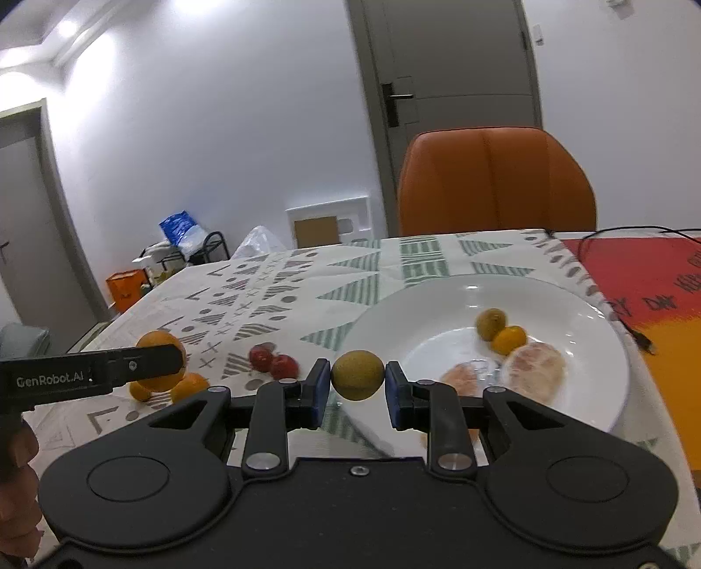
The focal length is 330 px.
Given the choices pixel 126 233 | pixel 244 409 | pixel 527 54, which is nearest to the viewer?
pixel 244 409

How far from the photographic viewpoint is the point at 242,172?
1705mm

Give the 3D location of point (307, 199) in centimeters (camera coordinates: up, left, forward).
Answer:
(49.2, 28.6, 173.6)

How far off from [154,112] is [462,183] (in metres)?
1.983

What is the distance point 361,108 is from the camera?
4.801 ft

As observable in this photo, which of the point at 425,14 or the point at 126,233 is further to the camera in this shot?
the point at 126,233

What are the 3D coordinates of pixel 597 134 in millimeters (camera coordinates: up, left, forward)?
(574, -877, 867)

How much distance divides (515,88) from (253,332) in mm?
1674

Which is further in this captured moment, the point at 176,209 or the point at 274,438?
the point at 176,209

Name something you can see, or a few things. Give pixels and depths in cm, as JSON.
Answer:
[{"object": "white plate", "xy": [582, 306], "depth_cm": 21.8}]

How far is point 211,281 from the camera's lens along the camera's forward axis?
0.505 metres

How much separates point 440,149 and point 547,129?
1099 mm

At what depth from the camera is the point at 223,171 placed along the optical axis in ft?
5.631

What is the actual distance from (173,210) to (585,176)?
7.186 feet

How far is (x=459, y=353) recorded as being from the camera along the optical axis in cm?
25.2

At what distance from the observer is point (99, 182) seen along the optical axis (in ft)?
6.021

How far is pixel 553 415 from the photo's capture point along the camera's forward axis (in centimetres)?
6.9

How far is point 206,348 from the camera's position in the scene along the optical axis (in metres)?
0.315
